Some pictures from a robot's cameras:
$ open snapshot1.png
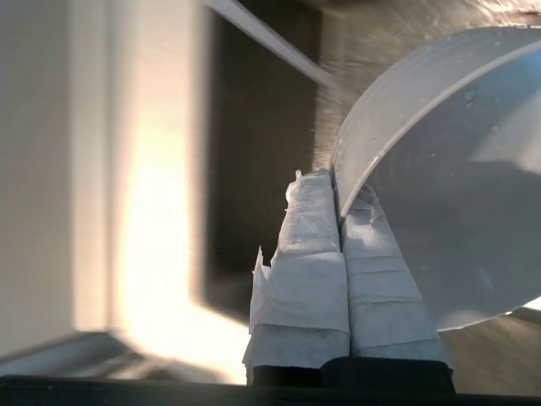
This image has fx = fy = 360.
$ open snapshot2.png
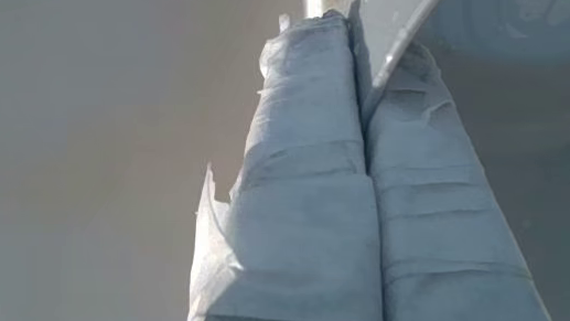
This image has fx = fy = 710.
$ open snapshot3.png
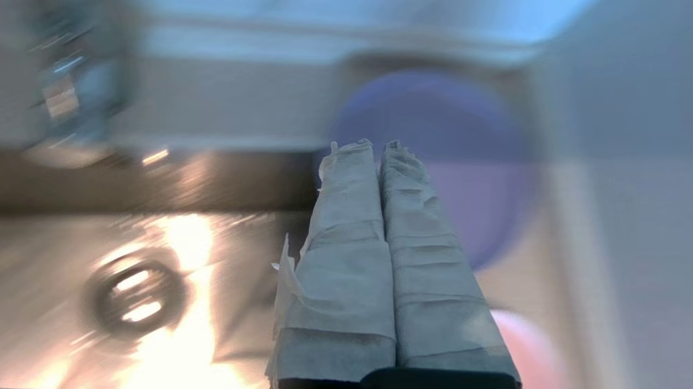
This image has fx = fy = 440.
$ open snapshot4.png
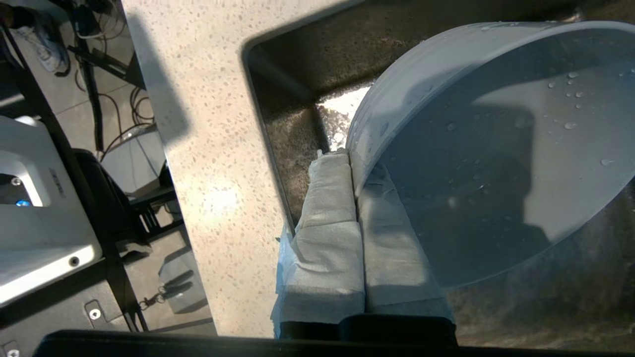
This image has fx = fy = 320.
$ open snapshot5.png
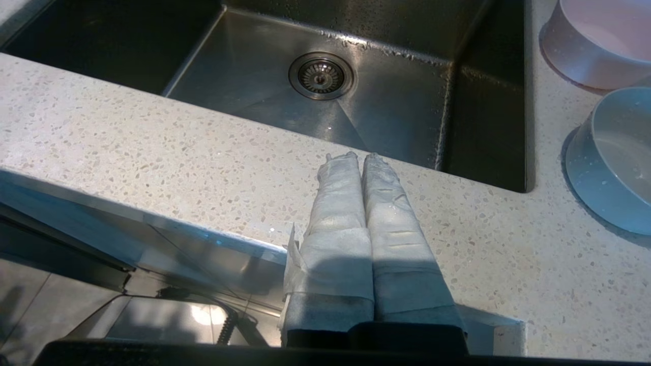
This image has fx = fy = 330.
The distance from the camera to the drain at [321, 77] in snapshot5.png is 59.8cm.
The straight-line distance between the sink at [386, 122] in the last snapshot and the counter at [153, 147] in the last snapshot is 39.5cm.
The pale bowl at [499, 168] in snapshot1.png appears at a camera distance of 15.8cm.
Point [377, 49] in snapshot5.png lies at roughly 63.6cm from the camera.
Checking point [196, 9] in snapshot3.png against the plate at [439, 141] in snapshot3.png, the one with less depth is point [196, 9] in snapshot3.png.
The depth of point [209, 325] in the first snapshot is 38.6cm.
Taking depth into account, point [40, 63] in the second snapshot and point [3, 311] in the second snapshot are 16.3cm apart.
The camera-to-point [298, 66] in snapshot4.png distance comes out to 36.0cm.
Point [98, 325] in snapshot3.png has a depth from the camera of 52.9cm.
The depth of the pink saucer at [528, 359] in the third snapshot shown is 39.6cm.
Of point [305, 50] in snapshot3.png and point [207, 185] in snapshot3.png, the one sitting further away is point [207, 185] in snapshot3.png.
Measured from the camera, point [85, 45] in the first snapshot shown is 45.9cm away.
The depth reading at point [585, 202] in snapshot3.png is 43.0cm.
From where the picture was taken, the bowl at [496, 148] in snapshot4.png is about 16.3cm away.
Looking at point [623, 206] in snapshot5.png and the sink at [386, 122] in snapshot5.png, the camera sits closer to point [623, 206] in snapshot5.png.
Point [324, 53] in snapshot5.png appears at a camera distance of 62.1cm.
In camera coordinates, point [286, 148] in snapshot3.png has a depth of 40.9cm.
